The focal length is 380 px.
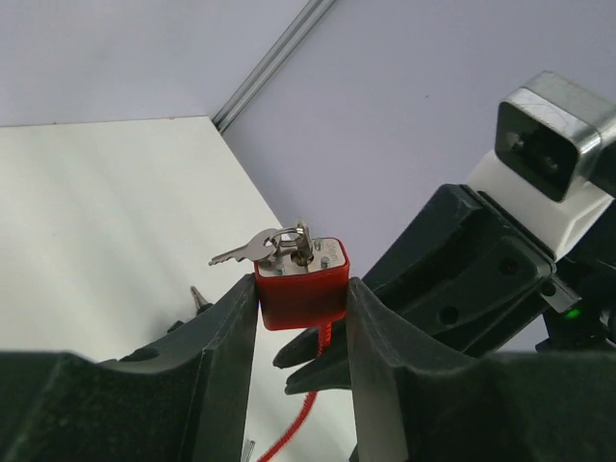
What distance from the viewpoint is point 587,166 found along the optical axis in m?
0.143

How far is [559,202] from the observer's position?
0.525 feet

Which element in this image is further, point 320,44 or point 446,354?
point 320,44

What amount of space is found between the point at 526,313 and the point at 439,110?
1.816 ft

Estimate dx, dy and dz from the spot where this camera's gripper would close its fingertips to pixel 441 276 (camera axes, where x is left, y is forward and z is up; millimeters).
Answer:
(-67, 30, -1)

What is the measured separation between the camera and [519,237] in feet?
0.531

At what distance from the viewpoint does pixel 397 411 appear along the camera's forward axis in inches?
2.37

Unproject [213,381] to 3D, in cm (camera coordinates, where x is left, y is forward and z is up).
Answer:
(1.9, 7.2, -2.8)

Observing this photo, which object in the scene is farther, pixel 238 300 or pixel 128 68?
pixel 128 68

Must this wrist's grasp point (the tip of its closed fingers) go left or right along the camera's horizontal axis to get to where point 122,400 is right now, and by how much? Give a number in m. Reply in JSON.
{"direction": "left", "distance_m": 0.019}

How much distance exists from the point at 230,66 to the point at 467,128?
451 millimetres

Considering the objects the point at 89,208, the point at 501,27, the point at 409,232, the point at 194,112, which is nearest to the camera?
the point at 409,232

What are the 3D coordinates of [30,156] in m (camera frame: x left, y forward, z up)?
(0.384, 0.507, 0.110)

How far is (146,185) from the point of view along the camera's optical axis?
61.8cm

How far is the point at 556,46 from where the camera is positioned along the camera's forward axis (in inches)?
21.70

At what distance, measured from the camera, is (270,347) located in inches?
24.72

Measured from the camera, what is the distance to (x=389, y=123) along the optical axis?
0.699 meters

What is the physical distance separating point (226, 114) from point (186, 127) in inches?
4.74

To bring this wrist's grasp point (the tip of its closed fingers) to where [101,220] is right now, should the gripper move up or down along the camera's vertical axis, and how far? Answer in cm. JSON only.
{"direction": "up", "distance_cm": 4.1}

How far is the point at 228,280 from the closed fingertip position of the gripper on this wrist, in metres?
0.510

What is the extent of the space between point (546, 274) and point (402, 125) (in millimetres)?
585

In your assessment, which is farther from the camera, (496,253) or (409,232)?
(409,232)

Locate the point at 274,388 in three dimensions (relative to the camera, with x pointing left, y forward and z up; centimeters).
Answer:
(5.6, 59.3, -24.2)

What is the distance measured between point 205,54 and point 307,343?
0.603 metres

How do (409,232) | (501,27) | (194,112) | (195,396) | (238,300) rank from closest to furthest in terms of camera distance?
(195,396), (238,300), (409,232), (501,27), (194,112)

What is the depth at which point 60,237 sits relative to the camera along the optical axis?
1.580 feet

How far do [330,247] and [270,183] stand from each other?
0.745 m
